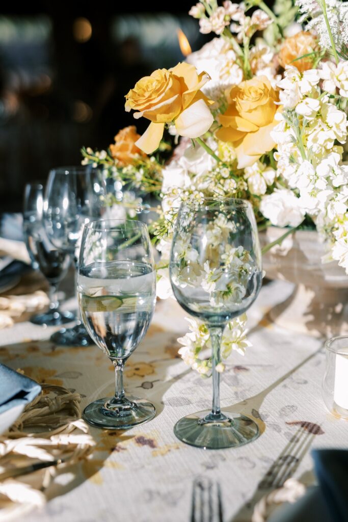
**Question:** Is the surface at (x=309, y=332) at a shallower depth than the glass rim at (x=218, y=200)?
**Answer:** no

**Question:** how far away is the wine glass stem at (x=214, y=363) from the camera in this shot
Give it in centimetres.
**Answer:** around 79.8 cm

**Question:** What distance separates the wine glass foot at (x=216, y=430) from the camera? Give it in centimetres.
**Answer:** around 79.1 cm

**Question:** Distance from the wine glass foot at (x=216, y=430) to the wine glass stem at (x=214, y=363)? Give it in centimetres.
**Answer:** around 5.9 cm

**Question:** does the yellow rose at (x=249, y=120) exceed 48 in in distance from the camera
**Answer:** no

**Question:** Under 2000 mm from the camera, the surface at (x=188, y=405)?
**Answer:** yes

